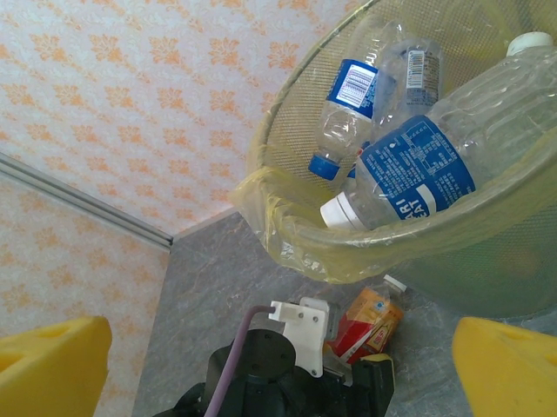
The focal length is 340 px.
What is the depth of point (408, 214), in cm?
20.3
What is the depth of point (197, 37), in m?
0.521
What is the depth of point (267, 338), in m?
0.304
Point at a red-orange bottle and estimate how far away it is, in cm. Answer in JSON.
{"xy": [370, 322], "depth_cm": 40.4}
